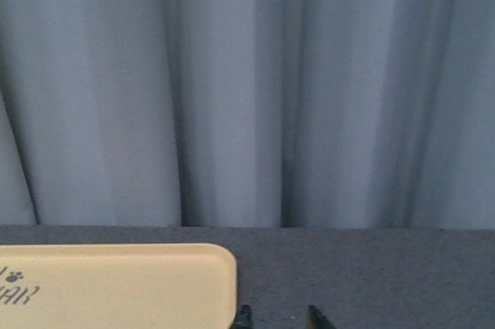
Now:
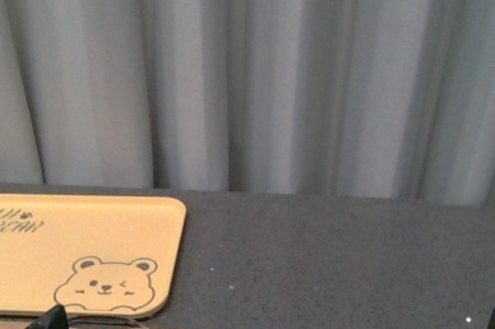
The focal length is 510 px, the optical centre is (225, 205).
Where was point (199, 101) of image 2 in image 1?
[247, 111]
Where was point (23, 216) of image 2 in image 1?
[11, 277]
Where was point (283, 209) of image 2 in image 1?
[363, 253]
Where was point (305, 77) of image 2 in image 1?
[394, 73]
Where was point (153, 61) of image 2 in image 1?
[181, 58]
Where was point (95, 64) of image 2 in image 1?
[101, 65]
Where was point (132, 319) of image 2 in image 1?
out of view
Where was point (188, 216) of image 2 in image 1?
[238, 270]
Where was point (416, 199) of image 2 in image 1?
out of view
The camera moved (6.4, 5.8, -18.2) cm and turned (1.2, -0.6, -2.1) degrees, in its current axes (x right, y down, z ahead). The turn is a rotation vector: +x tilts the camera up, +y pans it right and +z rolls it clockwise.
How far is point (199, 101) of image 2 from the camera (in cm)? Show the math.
Match in image 1: (247, 111)
Lens distortion: small
Corrected for the turn = (247, 111) rotated by (-1.2, 0.6, 2.1) degrees = (255, 123)
Parallax in x = 255 − 199 = 56 px
Pixels from centre = 255 − 225 = 30 px
Depth = (focal length × move right − pixels from centre × move ahead) ÷ parallax = (510 × 6.4 − 30 × (-18.2)) ÷ 56 = (3264 − (-546)) ÷ 56 = 3810 ÷ 56 = 68.0 cm
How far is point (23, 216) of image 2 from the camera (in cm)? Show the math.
Match in image 1: (11, 277)
Lens distortion: small
Corrected for the turn = (11, 277) rotated by (-1.2, 0.6, 2.1) degrees = (14, 280)
Parallax in y = 280 − 216 = 64 px
Pixels from centre = 280 − 205 = 75 px
Depth = (focal length × move down − pixels from centre × move ahead) ÷ parallax = (510 × 5.8 − 75 × (-18.2)) ÷ 64 = (2958 − (-1365)) ÷ 64 = 4323 ÷ 64 = 67.5 cm
